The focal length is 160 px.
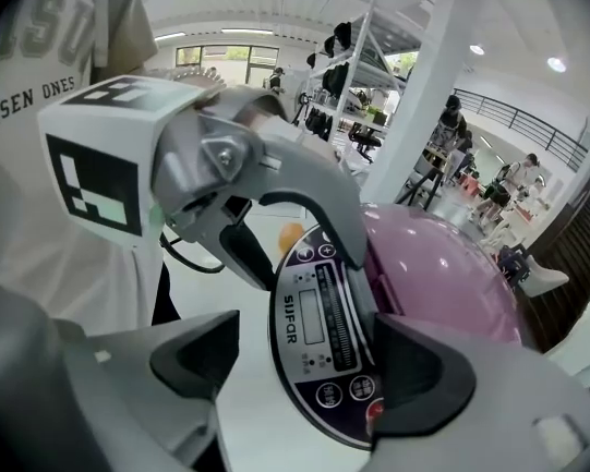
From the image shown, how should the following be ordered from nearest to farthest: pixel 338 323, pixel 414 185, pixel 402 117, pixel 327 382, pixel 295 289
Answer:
pixel 327 382 < pixel 338 323 < pixel 295 289 < pixel 402 117 < pixel 414 185

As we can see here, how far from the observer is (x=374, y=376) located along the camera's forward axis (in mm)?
73

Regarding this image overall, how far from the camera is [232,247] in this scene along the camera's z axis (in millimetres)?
139

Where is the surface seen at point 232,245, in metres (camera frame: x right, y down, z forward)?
(-0.054, 0.009, 0.139)

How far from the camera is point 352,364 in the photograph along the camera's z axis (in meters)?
0.084

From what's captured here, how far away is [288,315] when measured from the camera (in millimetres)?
113

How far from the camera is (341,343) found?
3.70 inches

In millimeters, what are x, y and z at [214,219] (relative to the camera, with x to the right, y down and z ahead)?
(-62, -12, 119)

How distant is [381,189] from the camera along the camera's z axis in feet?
4.117

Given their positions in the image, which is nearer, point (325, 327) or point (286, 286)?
point (325, 327)

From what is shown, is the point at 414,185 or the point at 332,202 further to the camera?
the point at 414,185

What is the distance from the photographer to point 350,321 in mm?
102

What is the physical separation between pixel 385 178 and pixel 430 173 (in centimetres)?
40.1

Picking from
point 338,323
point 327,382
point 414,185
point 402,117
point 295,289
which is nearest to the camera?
point 327,382

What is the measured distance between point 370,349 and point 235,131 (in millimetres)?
150

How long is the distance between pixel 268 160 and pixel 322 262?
89 millimetres

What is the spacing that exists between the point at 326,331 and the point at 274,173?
108 mm

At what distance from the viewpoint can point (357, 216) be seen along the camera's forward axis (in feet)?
0.349

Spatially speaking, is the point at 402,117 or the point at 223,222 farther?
the point at 402,117

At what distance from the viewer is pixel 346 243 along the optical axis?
115 mm

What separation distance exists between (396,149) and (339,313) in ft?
4.384

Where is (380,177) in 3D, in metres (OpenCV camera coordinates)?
(0.699, -0.489, 1.208)

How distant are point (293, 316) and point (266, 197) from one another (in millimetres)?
85
